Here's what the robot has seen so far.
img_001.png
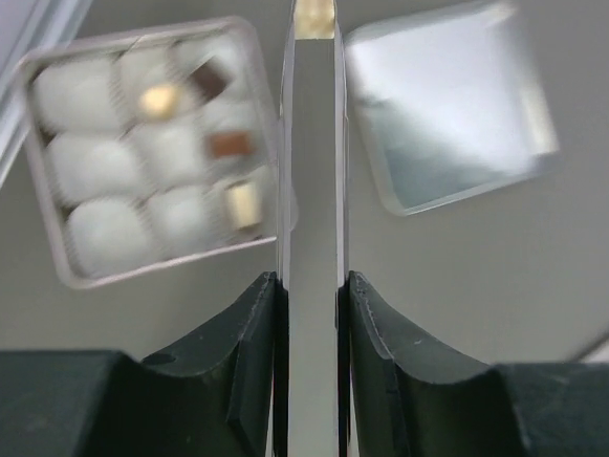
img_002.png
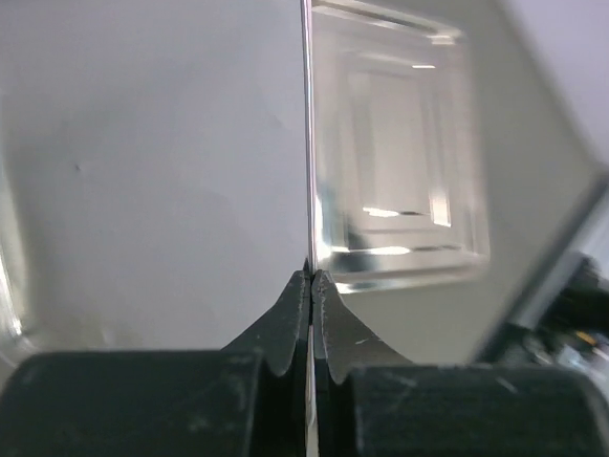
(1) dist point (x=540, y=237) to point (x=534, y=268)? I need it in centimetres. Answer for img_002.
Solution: About 5 centimeters.
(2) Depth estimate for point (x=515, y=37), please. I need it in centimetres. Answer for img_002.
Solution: About 63 centimeters.
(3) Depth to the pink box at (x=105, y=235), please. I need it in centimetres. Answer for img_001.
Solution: About 35 centimeters.
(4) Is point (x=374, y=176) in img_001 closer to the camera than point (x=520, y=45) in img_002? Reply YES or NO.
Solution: YES.
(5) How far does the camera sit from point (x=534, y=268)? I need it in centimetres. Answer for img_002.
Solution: About 59 centimeters.
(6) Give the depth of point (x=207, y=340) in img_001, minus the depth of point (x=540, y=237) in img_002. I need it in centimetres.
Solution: -52 centimeters.
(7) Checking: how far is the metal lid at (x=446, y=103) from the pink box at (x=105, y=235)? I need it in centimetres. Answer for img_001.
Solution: About 35 centimeters.
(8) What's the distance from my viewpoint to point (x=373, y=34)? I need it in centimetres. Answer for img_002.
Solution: About 51 centimeters.
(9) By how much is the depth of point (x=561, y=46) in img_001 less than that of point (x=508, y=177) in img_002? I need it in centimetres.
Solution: 16 centimeters.
